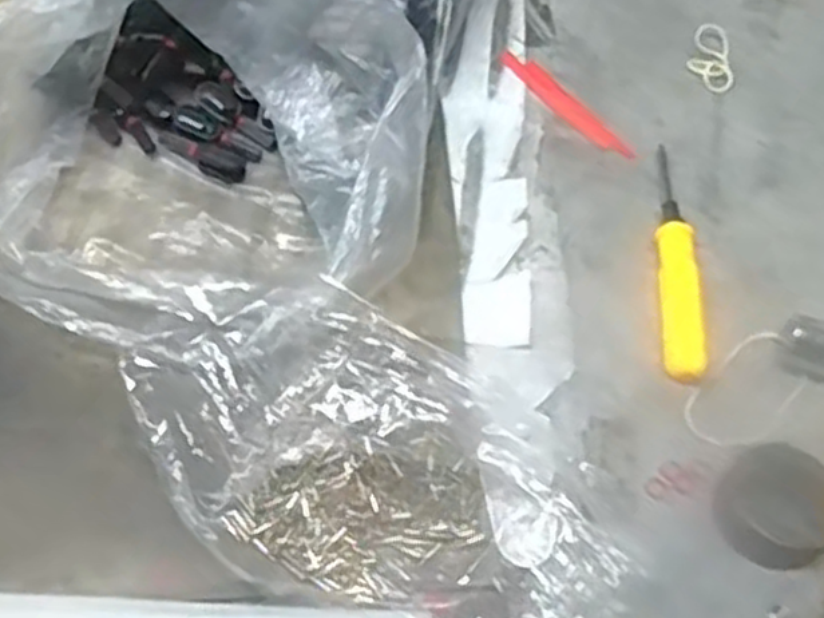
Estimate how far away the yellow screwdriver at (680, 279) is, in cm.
40.8
